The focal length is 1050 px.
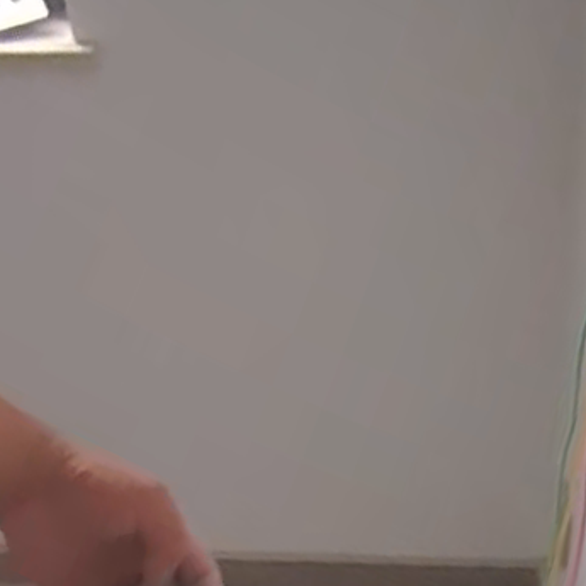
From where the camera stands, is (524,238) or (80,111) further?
(80,111)

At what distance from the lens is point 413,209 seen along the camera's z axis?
1.17 metres

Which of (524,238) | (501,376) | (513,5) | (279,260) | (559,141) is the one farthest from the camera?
(279,260)

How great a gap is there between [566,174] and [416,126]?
18.1 cm

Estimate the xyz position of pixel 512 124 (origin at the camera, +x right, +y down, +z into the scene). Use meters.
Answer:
(0.205, -0.157, 0.972)

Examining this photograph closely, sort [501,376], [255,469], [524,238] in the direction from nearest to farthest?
[524,238] < [501,376] < [255,469]

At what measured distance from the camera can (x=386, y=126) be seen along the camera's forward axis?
1103 millimetres

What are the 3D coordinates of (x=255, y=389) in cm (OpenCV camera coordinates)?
(-4.9, 13.1, 141.7)

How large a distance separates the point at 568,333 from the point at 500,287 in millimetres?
91

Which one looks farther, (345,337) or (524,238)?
(345,337)

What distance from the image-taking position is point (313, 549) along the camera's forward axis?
1.51 meters

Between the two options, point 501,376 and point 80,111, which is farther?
point 80,111

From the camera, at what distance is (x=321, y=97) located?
114.4cm

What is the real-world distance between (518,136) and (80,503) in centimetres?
57.0

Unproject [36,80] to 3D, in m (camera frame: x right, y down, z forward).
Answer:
(-0.317, -0.264, 1.353)

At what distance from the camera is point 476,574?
166.4 centimetres

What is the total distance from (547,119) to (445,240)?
0.25 metres

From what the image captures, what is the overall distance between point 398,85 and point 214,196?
0.35 meters

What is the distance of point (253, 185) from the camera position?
50.53 inches

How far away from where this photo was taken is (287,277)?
132.4 centimetres

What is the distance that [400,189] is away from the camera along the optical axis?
116.3 cm

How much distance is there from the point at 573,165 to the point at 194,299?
0.60 m

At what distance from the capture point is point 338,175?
119.0 cm
